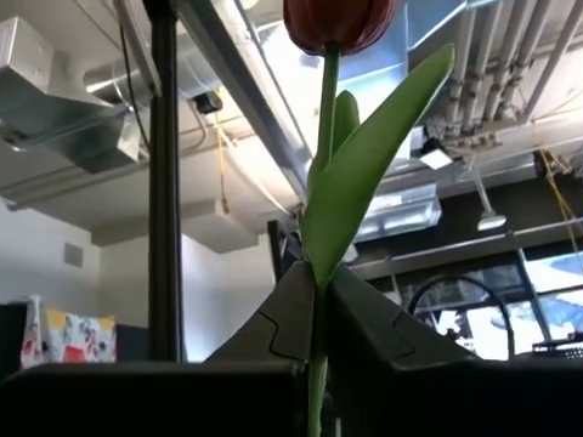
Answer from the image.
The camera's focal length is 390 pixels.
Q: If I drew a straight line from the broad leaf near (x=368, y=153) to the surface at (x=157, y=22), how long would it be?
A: Best guess: 2.2 feet.
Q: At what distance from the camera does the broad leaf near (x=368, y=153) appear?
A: Somewhere near 0.3 feet.
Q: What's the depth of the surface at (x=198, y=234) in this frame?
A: Approximately 15.5 feet.
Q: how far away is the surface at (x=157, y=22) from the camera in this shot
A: It's 2.1 feet away.
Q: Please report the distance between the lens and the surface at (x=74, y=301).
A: Close to 14.4 feet.
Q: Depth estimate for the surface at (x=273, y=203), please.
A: The camera is 14.5 feet from the surface at (x=273, y=203).
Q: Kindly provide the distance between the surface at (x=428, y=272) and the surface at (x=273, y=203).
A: roughly 6.7 feet
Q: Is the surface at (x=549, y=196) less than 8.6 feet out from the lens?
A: no
